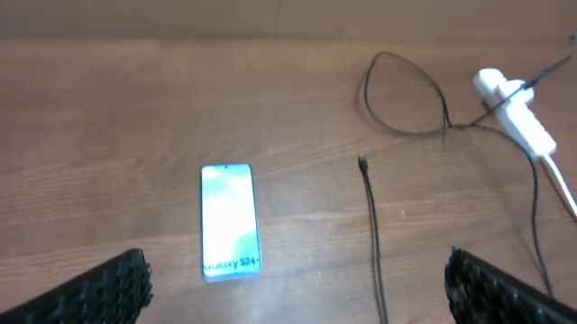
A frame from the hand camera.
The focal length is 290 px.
Find the true width of the phone.
[a] 7.4 cm
[b] 12.8 cm
[c] 38.6 cm
[d] 22.3 cm
=> [a] 7.4 cm
Quick one: depth of the phone?
[a] 22.2 cm
[b] 39.2 cm
=> [b] 39.2 cm
Looking at this picture, how long is the phone?
[a] 7.6 cm
[b] 70.9 cm
[c] 16.0 cm
[d] 33.6 cm
=> [c] 16.0 cm
